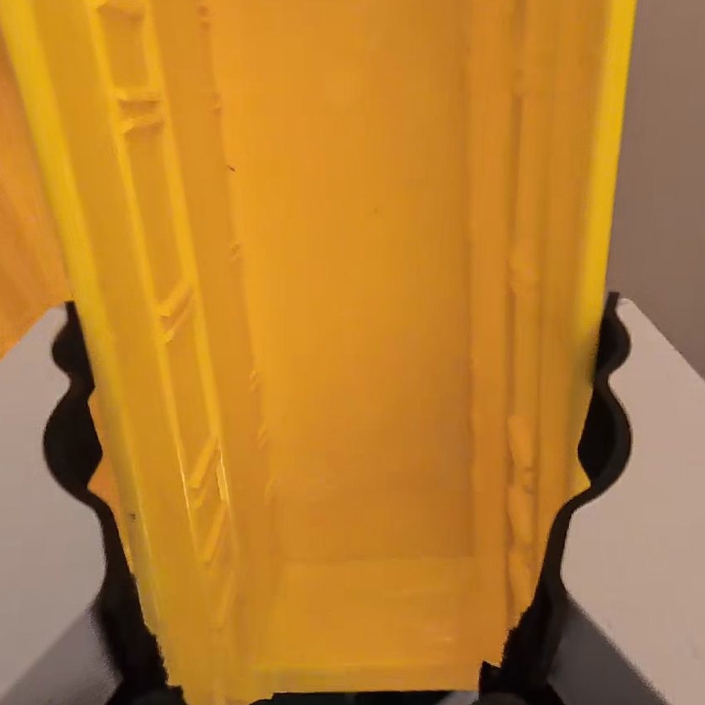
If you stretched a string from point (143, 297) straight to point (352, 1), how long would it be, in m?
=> 0.11m
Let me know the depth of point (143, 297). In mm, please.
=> 146mm
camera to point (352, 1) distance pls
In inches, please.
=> 7in
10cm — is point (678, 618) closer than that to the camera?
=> yes
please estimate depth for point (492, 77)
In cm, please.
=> 17cm
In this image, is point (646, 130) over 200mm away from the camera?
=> yes
